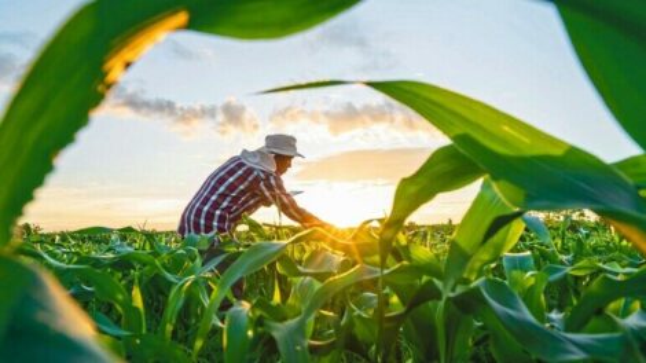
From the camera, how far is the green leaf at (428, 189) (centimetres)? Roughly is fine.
Approximately 342 centimetres.
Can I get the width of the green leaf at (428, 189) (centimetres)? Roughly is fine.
I'd estimate 8 centimetres.
